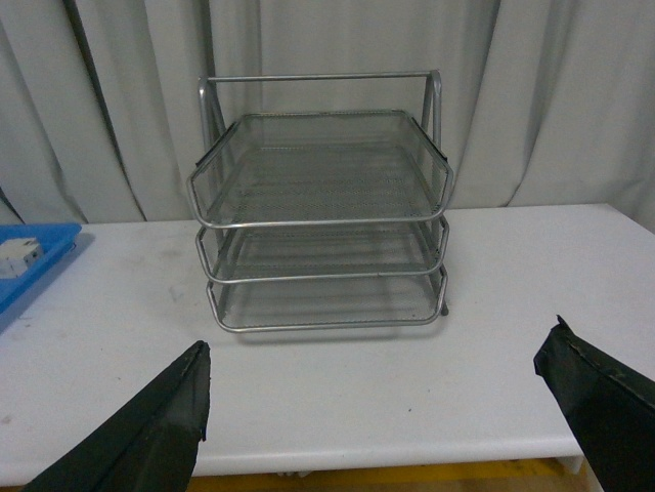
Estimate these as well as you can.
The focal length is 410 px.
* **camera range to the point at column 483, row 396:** 0.408 m
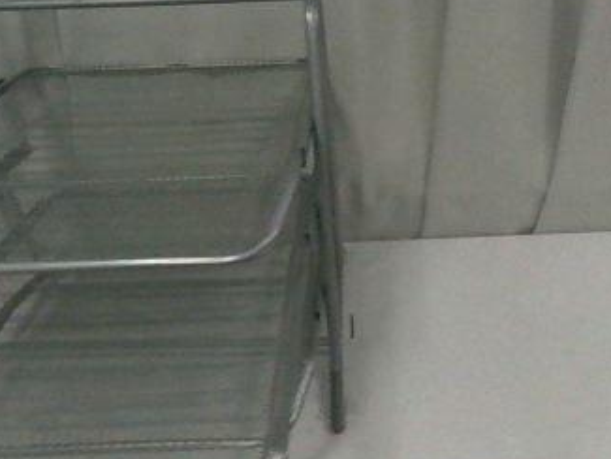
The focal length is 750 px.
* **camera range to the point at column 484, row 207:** 0.735 m
